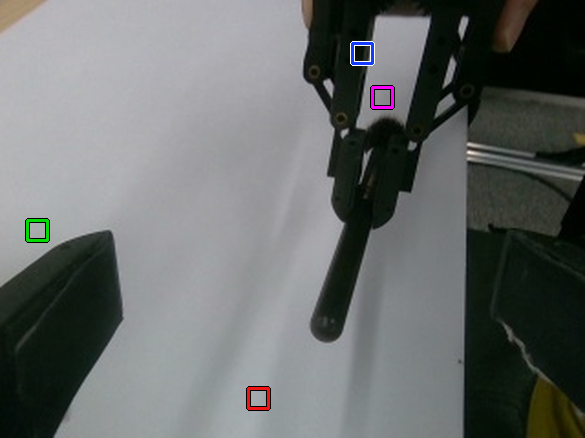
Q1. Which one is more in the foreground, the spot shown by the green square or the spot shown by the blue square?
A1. Should be the spot shown by the blue square.

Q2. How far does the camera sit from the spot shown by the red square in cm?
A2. Looks like 20.4 cm.

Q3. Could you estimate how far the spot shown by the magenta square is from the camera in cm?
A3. Estimated at 36.7 cm.

